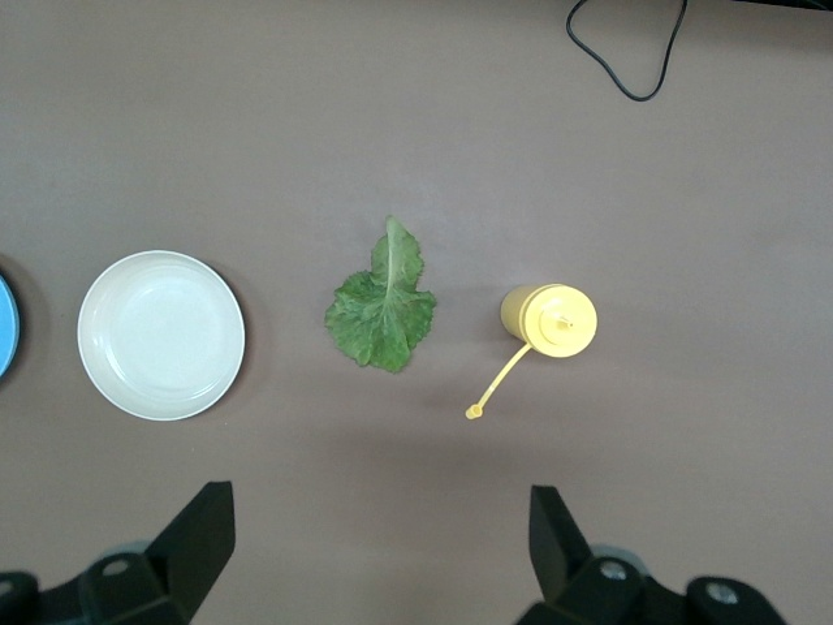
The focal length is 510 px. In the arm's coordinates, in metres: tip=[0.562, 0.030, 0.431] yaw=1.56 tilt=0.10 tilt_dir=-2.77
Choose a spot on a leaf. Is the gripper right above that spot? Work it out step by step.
Leaf: pixel (378, 319)
Where the gripper would land: (421, 356)
Gap right in the picture ≈ -0.048 m
Gap up in the picture ≈ 0.045 m
Picture right, in the arm's axes = (cos(yaw), sin(yaw)) = (cos(1.56), sin(1.56)) = (0.011, 1.000)
Picture up, in the arm's axes = (-sin(yaw), cos(yaw)) = (-1.000, 0.011)
Move = gap right * picture right + gap up * picture up = -0.048 * (0.011, 1.000) + 0.045 * (-1.000, 0.011) = (-0.046, -0.048) m
New position = tip + move = (0.562, 0.030) + (-0.046, -0.048) = (0.516, -0.018) m
Distance to move = sqrt((-0.046)^2 + (-0.048)^2) = 0.066 m
Lined up (within 0.02 m)? 0.066 >= 0.02, so no
